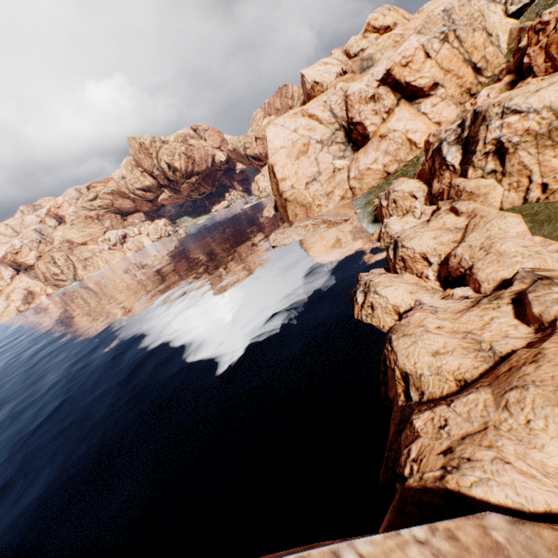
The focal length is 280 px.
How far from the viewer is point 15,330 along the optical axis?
78.6m

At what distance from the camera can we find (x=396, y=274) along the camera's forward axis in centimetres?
2281

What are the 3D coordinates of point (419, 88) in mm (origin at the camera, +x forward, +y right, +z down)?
(48844, 24651, -33351)

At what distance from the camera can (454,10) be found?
47750 mm

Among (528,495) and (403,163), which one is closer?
(528,495)

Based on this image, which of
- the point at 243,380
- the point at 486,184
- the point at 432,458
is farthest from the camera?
the point at 486,184

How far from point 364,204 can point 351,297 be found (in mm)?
26973

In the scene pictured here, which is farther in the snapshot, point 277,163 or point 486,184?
point 277,163

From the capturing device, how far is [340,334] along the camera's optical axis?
65.4ft

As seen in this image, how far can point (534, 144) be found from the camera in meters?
19.1

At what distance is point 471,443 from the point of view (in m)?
6.70

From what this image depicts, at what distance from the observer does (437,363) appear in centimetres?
1029

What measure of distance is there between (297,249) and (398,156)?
82.4ft

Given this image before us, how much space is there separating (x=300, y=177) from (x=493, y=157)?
41.9m

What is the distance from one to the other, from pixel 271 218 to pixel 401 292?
55.3m

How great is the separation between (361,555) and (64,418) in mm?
30434

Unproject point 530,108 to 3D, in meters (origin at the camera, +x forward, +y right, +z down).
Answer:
(19.39, 17.48, -11.85)

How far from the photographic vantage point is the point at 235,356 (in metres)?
22.9

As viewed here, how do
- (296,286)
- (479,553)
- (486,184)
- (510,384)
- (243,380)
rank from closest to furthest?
(479,553), (510,384), (243,380), (486,184), (296,286)

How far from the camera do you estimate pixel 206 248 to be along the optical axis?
70125 millimetres

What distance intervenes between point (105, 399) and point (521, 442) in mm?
29432

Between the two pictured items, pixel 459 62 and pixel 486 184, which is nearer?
pixel 486 184

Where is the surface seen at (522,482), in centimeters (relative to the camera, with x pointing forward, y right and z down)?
(570, 498, 416)
